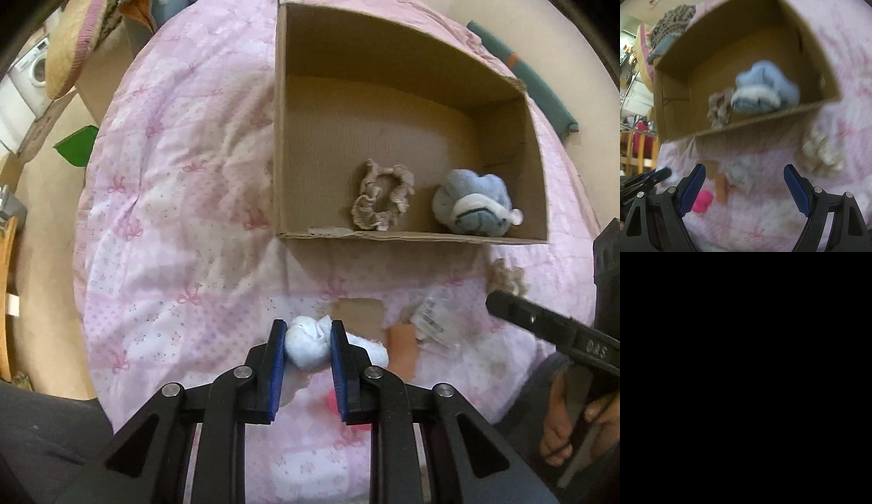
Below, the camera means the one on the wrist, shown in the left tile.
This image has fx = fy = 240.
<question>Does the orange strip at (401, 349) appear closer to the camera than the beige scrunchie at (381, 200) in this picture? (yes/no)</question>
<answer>yes</answer>
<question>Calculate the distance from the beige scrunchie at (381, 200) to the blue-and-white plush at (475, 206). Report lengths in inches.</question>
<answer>3.6 inches</answer>
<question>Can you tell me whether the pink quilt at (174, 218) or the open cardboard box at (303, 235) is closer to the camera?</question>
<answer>Going with the open cardboard box.</answer>
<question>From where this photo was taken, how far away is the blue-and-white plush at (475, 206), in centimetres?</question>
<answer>17.1 centimetres, roughly.</answer>
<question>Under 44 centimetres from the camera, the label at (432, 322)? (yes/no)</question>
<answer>yes</answer>
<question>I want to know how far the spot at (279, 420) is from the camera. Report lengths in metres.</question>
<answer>0.155 metres, roughly.</answer>
